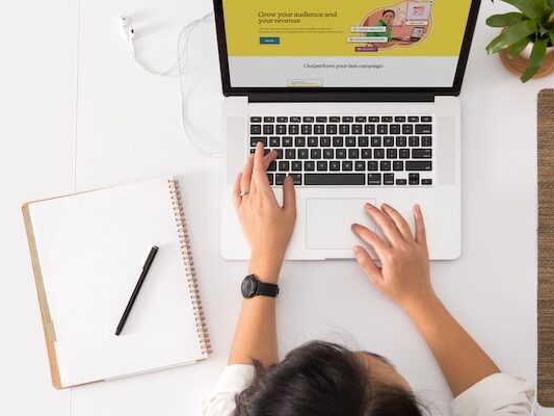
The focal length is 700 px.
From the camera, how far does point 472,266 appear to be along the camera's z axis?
100 centimetres

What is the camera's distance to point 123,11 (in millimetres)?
1067

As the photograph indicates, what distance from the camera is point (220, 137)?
1.03 metres

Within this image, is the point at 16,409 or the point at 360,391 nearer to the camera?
the point at 360,391

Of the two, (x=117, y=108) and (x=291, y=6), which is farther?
(x=117, y=108)

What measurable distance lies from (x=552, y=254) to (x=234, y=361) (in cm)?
47

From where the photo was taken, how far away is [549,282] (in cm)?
98

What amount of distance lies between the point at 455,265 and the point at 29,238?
61 cm

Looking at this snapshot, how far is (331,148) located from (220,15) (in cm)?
25

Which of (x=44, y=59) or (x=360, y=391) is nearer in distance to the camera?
(x=360, y=391)

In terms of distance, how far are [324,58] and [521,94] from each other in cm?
31

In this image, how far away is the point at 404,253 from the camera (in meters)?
0.98

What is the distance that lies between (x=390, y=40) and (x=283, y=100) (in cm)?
18

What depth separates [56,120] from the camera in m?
1.06

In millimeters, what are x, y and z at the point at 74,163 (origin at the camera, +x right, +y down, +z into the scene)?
(-302, -66, 1042)

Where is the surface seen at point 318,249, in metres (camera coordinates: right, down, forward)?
(0.06, 0.06, 1.00)

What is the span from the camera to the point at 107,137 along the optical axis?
1044 mm

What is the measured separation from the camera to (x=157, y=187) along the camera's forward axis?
102cm

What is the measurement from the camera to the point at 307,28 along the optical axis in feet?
2.97

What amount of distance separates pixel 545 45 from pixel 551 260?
297 millimetres

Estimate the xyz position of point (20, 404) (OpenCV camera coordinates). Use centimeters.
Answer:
(-37, 28, 101)
